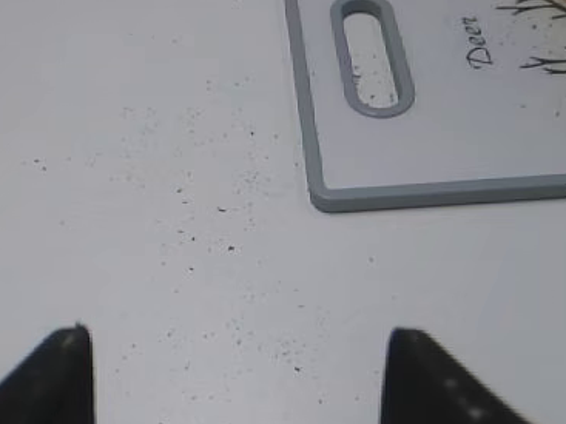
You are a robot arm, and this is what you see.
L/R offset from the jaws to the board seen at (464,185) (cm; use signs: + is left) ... -12.1
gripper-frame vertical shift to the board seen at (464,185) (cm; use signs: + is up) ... -6.9
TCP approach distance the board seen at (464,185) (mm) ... 261
